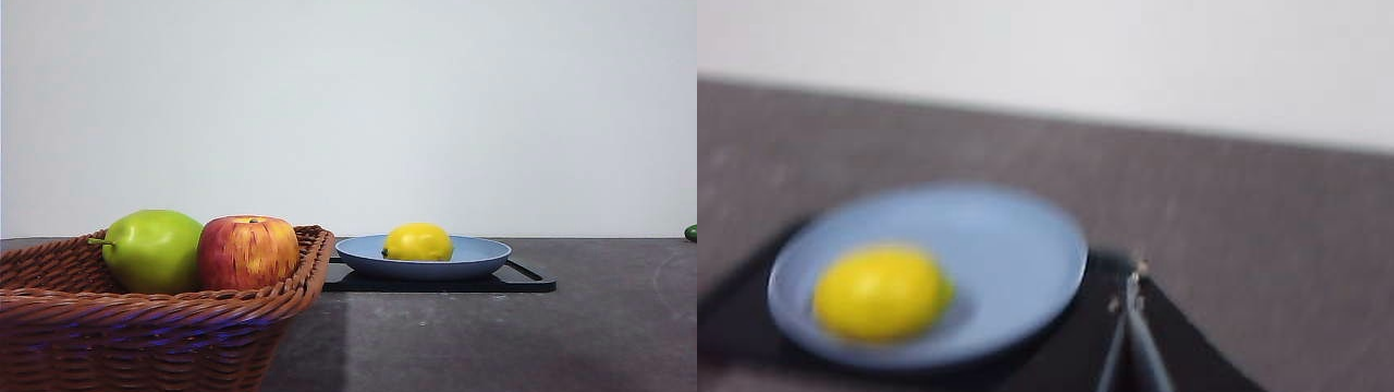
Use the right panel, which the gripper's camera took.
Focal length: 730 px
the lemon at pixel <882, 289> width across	78mm
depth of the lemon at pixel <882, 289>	416mm
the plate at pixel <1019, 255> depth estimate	528mm
